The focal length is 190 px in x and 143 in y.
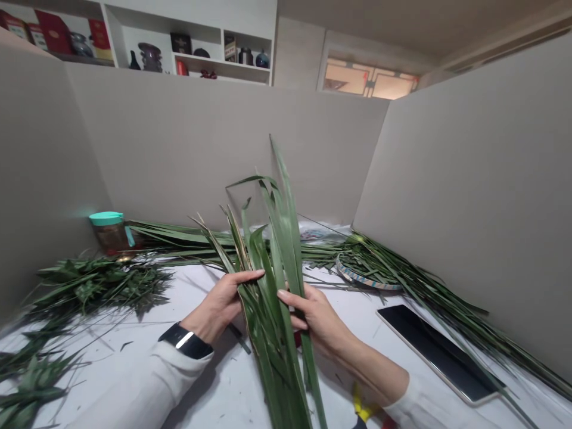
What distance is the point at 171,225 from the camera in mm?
592

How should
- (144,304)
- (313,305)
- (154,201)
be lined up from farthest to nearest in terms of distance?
(154,201) > (144,304) > (313,305)

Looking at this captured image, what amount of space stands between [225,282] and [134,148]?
1.925 ft

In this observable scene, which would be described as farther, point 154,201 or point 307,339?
point 154,201

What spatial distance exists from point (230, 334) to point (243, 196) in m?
0.43

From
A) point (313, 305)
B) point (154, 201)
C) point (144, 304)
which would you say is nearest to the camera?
point (313, 305)

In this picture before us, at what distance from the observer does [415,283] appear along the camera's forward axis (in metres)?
0.44

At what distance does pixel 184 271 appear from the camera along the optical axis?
48.9 centimetres

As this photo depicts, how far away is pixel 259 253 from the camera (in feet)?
1.17

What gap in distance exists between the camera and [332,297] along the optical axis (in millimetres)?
440

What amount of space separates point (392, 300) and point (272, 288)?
320 mm

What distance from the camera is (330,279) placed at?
0.51 m

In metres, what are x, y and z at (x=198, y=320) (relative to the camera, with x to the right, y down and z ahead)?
(-0.116, 0.184, 0.242)

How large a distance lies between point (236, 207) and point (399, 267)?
0.49 meters

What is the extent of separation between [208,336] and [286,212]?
279 mm

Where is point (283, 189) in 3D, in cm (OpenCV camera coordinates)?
(-0.6, -7.5, 42.3)

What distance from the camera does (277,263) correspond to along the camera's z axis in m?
0.33

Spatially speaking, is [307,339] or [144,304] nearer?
[307,339]

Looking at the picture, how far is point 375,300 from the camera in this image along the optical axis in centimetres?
43.7

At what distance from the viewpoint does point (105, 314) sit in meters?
0.34

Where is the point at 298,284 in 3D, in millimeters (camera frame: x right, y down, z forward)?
(19, 148, 302)

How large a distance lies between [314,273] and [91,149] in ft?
2.40
